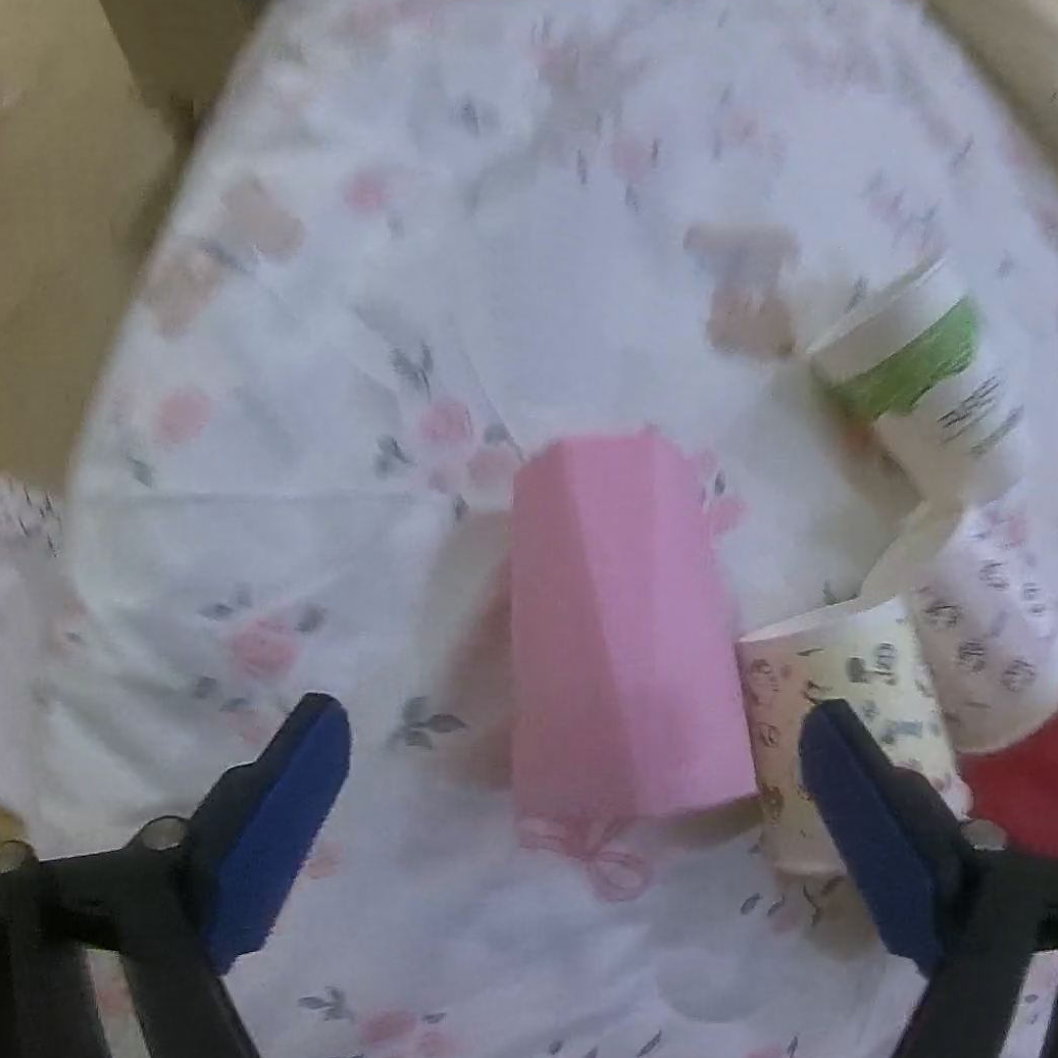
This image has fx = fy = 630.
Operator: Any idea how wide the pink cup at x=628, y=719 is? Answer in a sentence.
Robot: Edge to edge, the pink cup at x=628, y=719 spans 0.057 m.
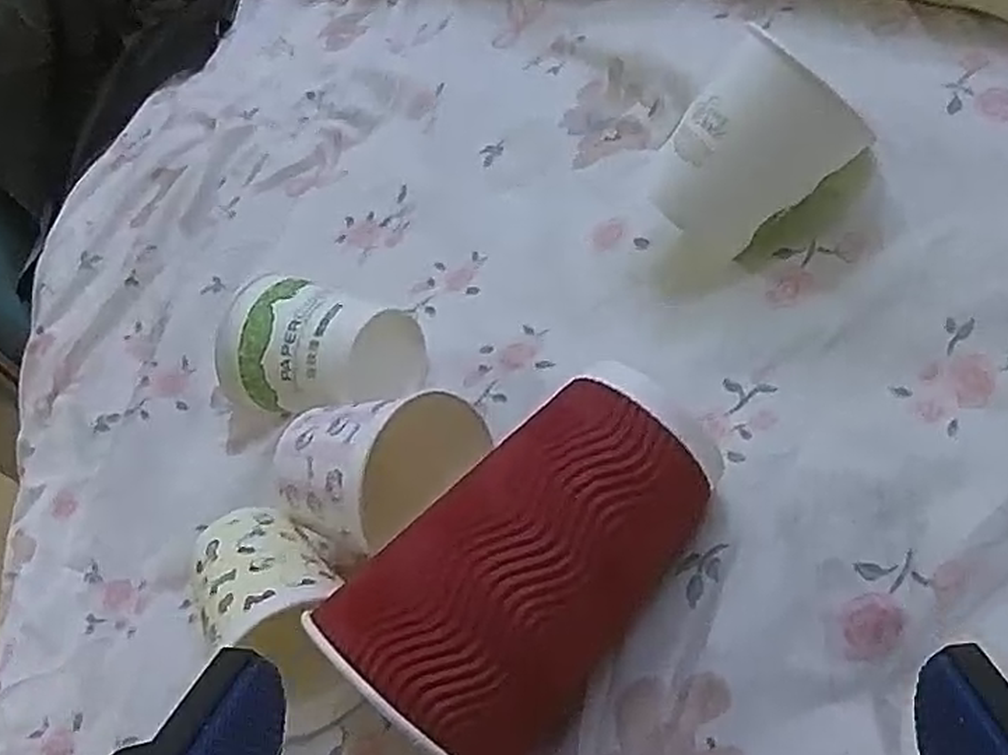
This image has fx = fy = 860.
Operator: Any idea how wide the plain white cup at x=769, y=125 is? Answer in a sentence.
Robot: Edge to edge, the plain white cup at x=769, y=125 spans 0.056 m.
